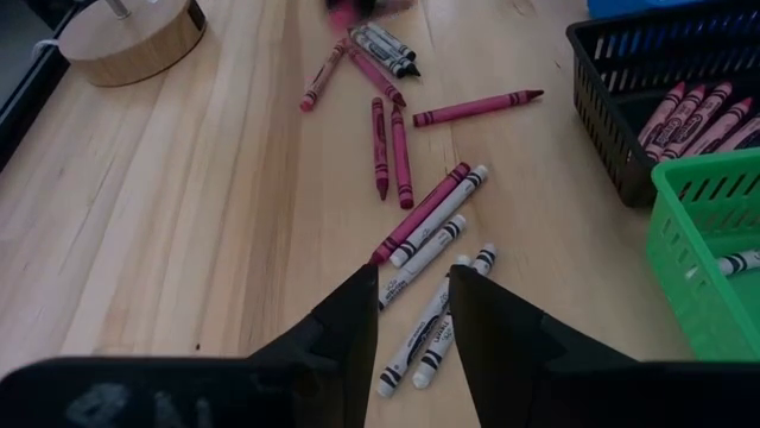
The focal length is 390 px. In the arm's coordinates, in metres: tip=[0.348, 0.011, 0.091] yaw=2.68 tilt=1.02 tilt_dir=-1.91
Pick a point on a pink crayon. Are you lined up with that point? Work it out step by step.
Pink crayon: pixel (682, 138)
Going straight down, the gripper lands at: (441, 376)
Error right in the picture ~ 0.150 m
Error up in the picture ~ 0.119 m
Picture right, in the arm's axes = (cos(yaw), sin(yaw)) = (cos(2.68), sin(2.68)) = (-0.895, 0.445)
Picture up, in the arm's axes = (-sin(yaw), cos(yaw)) = (-0.445, -0.895)
Move = error right * picture right + error up * picture up = 0.150 * (-0.895, 0.445) + 0.119 * (-0.445, -0.895) = (-0.187, -0.040) m
Goal = tip + move = (0.348, 0.011) + (-0.187, -0.040) = (0.161, -0.029) m
Length of the move = sqrt((-0.187)**2 + (-0.040)**2) = 0.191 m
Lined up (within 0.02 m)? 0.191 >= 0.02, so no
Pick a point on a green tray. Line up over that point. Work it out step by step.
Green tray: pixel (705, 214)
Going straight down, the gripper lands at: (441, 376)
Error right in the picture ~ 0.130 m
Error up in the picture ~ 0.059 m
Picture right, in the arm's axes = (cos(yaw), sin(yaw)) = (cos(2.68), sin(2.68)) = (-0.895, 0.445)
Picture up, in the arm's axes = (-sin(yaw), cos(yaw)) = (-0.445, -0.895)
Move = error right * picture right + error up * picture up = 0.130 * (-0.895, 0.445) + 0.059 * (-0.445, -0.895) = (-0.143, 0.005) m
Goal = tip + move = (0.348, 0.011) + (-0.143, 0.005) = (0.205, 0.016) m
Length of the move = sqrt((-0.143)**2 + 0.005**2) = 0.143 m
Lined up before the move (within 0.02 m)? 0.143 >= 0.02, so no
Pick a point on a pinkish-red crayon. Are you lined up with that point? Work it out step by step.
Pinkish-red crayon: pixel (496, 102)
Going straight down, the gripper lands at: (441, 376)
Error right in the picture ~ 0.055 m
Error up in the picture ~ 0.175 m
Picture right, in the arm's axes = (cos(yaw), sin(yaw)) = (cos(2.68), sin(2.68)) = (-0.895, 0.445)
Picture up, in the arm's axes = (-sin(yaw), cos(yaw)) = (-0.445, -0.895)
Move = error right * picture right + error up * picture up = 0.055 * (-0.895, 0.445) + 0.175 * (-0.445, -0.895) = (-0.127, -0.132) m
Goal = tip + move = (0.348, 0.011) + (-0.127, -0.132) = (0.221, -0.121) m
Length of the move = sqrt((-0.127)**2 + (-0.132)**2) = 0.183 m
Lined up (within 0.02 m)? 0.183 >= 0.02, so no
